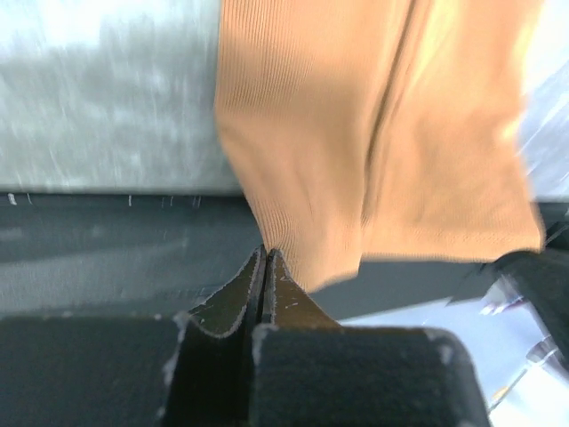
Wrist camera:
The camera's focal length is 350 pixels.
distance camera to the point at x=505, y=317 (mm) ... 474
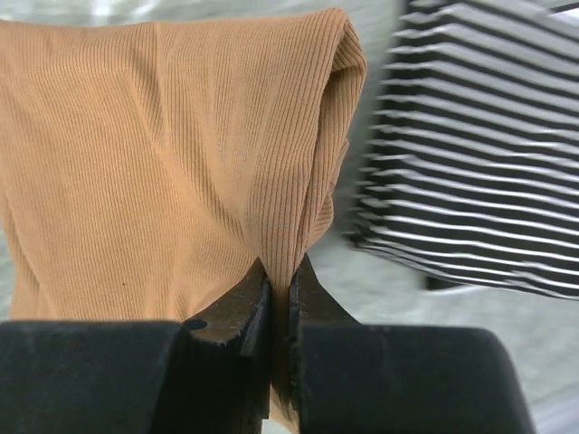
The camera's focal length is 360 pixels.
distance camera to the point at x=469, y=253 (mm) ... 237
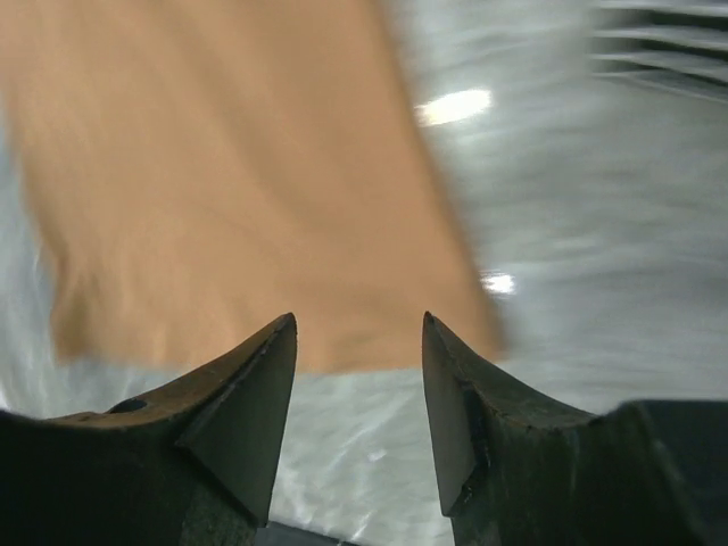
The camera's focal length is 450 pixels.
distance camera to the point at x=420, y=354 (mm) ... 239
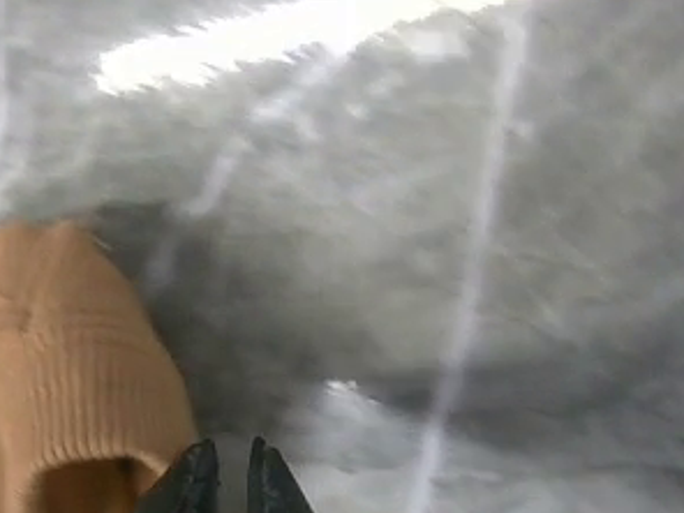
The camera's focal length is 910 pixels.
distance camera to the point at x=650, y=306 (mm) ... 140
